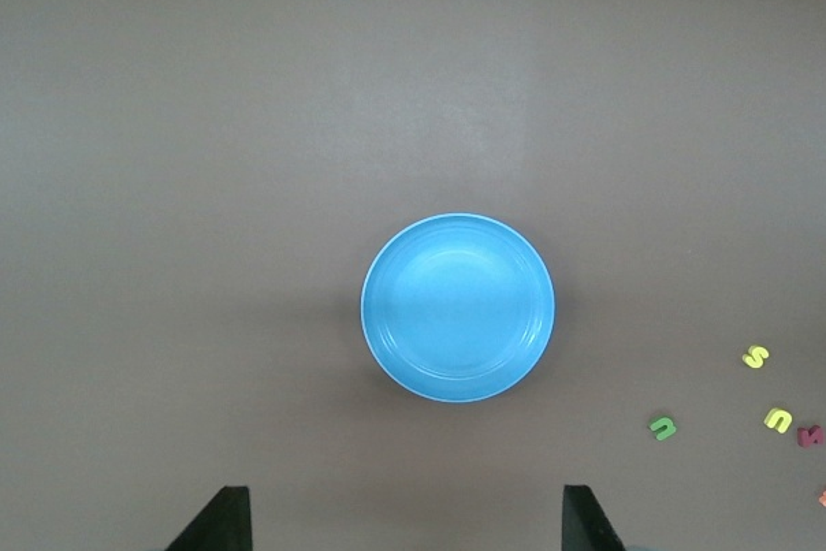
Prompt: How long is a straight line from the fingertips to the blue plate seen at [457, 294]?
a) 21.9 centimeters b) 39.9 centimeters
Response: b

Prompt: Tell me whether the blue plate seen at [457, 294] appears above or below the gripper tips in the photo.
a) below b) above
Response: b

